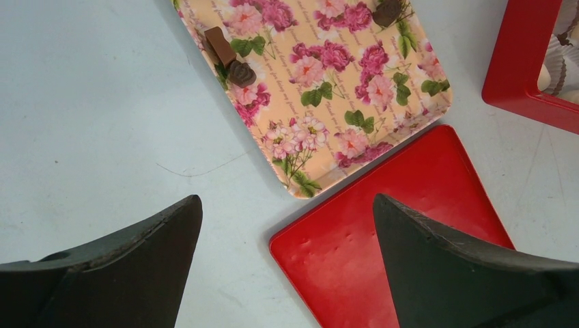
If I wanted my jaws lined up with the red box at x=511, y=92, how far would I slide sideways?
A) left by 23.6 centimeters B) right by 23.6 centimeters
B) right by 23.6 centimeters
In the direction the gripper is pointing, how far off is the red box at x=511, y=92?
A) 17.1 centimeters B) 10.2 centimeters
A) 17.1 centimeters
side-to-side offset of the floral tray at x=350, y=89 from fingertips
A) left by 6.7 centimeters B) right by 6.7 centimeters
B) right by 6.7 centimeters
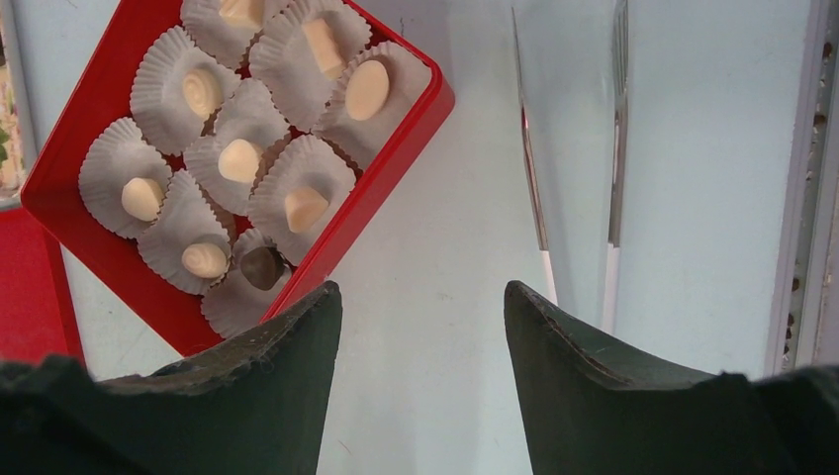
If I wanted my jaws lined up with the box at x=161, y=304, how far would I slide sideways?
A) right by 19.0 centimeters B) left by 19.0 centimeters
B) left by 19.0 centimeters
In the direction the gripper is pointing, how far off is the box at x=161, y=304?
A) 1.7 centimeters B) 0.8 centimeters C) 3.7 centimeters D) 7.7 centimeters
D) 7.7 centimeters
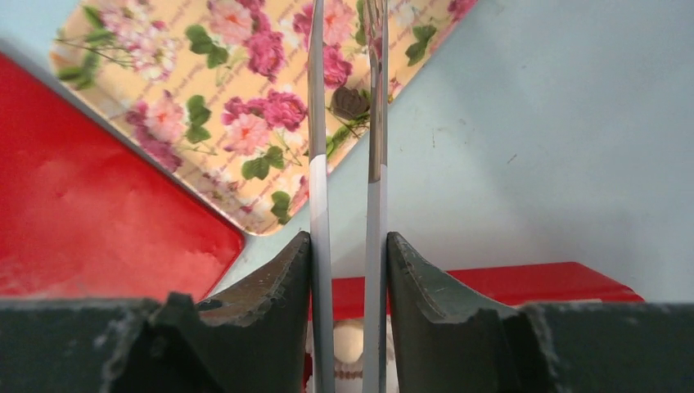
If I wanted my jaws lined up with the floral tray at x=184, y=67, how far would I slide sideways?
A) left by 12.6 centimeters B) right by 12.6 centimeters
A) left by 12.6 centimeters
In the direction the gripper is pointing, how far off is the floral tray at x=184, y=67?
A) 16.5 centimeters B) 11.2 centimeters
A) 16.5 centimeters
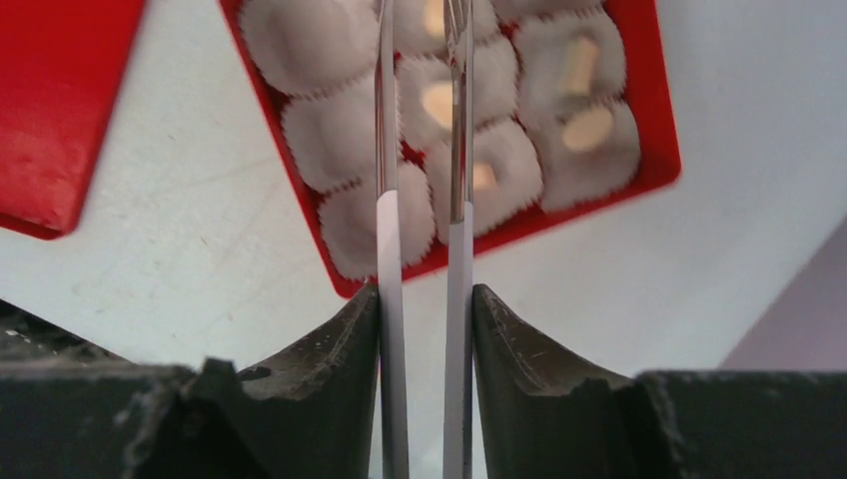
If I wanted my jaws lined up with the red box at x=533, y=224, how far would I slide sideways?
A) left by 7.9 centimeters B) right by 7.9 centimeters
B) right by 7.9 centimeters
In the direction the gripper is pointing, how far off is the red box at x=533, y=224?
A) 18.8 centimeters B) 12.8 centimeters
B) 12.8 centimeters
